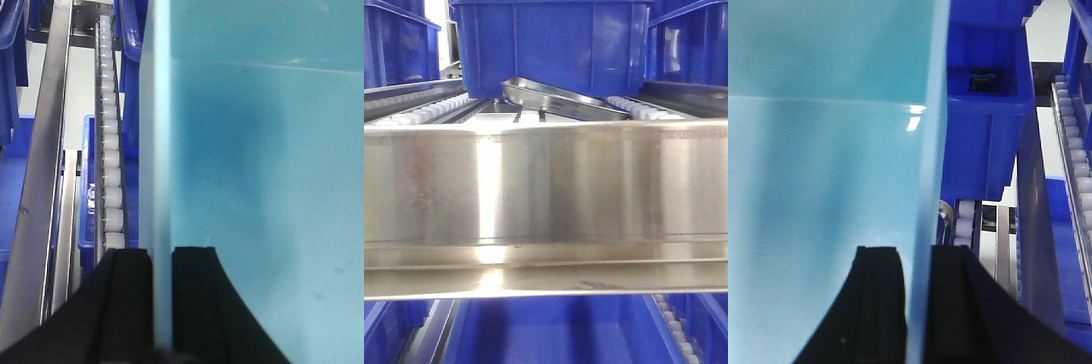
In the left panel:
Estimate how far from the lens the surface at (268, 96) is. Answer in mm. Roughly 222 mm from the viewpoint.
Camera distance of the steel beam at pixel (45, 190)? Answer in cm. Depth: 43.3 cm.
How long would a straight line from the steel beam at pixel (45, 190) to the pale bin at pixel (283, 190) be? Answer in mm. They're about 309 mm apart.
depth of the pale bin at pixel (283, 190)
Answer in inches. I'd estimate 8.4 in.
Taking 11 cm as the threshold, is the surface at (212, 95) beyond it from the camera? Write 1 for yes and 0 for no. 1
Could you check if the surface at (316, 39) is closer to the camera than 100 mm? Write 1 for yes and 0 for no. 0
